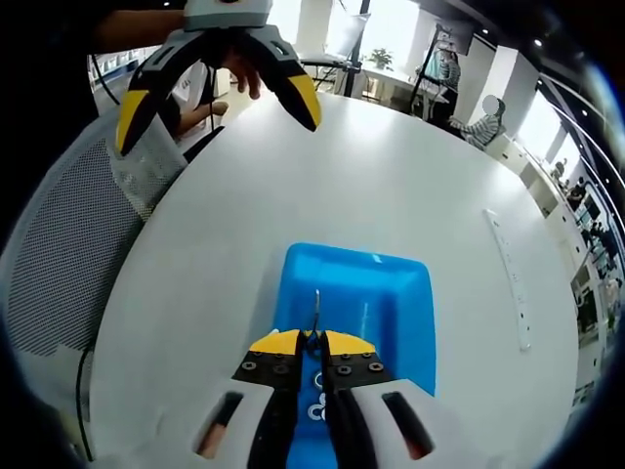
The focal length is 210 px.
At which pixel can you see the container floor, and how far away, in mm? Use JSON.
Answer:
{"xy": [391, 294], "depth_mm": 190}

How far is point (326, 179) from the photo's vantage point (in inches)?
11.49

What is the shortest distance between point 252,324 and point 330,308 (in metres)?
0.072

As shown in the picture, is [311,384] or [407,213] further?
[407,213]

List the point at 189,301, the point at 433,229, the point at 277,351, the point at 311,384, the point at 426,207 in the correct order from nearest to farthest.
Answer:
the point at 277,351 < the point at 311,384 < the point at 189,301 < the point at 433,229 < the point at 426,207

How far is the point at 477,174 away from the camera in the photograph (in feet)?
1.399

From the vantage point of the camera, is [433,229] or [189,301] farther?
[433,229]

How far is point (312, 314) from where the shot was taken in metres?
0.178

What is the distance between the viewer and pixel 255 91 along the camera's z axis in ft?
0.558

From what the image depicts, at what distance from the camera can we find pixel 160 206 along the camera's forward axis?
0.226m

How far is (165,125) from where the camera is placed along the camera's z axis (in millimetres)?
482

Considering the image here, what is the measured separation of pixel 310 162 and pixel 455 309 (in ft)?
0.966

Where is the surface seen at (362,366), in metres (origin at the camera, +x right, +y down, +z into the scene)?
(0.020, 0.052, 0.071)

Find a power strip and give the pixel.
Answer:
(513, 277)

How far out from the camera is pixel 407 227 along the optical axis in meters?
0.260

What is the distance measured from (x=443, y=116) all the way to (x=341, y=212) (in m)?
2.339

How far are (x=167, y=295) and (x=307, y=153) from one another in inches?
11.43

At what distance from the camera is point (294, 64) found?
121 millimetres

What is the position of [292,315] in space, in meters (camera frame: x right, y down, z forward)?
(-0.019, 0.068, 0.174)
